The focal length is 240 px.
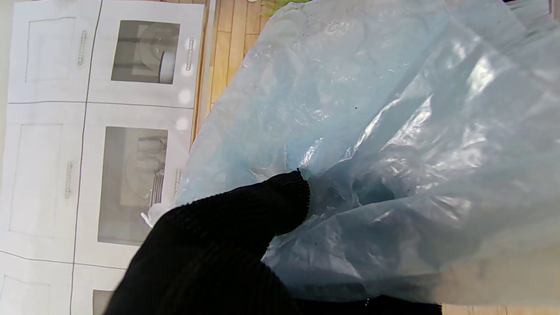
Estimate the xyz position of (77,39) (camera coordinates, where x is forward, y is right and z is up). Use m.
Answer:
(0.480, -0.404, 0.235)

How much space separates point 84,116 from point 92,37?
0.161 m

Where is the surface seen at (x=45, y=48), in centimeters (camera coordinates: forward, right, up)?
(48.3, -47.3, 22.0)

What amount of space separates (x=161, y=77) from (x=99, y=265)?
37.1cm

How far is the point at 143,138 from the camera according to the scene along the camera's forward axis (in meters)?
0.455

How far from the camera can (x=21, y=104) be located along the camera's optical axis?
0.479 m

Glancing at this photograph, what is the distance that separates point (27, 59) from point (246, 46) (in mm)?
452

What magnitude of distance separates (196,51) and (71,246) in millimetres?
441

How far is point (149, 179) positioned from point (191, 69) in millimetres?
224

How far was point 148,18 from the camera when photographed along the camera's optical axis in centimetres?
48.8

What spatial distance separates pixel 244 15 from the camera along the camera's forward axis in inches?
19.62

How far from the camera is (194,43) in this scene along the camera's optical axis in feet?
1.588

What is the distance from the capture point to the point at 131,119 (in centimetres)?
45.8

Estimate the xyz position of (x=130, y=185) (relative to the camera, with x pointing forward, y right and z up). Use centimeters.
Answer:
(44.7, -27.8, -5.3)

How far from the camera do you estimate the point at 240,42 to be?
0.489m

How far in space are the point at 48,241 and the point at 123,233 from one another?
0.152m

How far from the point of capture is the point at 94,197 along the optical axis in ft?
1.463

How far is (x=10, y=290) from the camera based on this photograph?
1.448 ft
